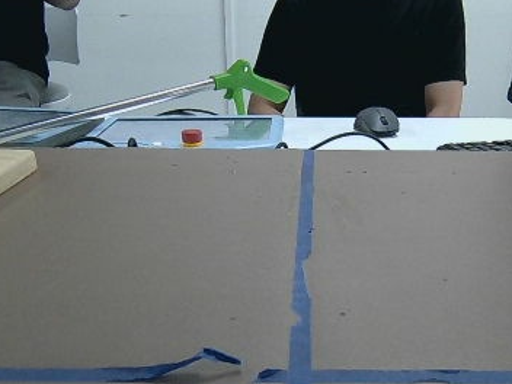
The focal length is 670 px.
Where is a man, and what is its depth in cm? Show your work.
Location: (364, 35)
Endpoints: (266, 29), (464, 29)
Size in pixels = 464 − 266 = 198 px
Real size ≈ 46.1 cm
Distance from the camera = focal length × real size / size in pixels = 670 × 46.1 / 198 = 156.0 cm
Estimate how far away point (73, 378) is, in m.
0.285
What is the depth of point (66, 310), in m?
0.342
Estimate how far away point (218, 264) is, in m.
0.398
